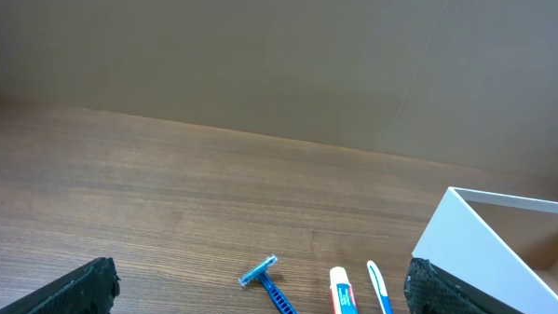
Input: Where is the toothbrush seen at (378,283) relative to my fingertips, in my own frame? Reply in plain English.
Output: 0.120 meters to the right, 0.173 meters down and 0.155 meters forward to reach the toothbrush seen at (378,283).
